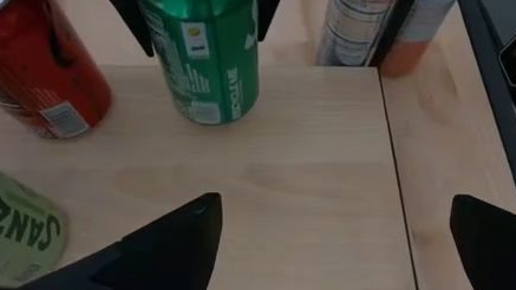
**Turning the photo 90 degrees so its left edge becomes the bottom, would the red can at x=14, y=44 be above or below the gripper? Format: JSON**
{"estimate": "below"}

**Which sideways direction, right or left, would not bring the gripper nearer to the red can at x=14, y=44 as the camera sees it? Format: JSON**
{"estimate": "right"}

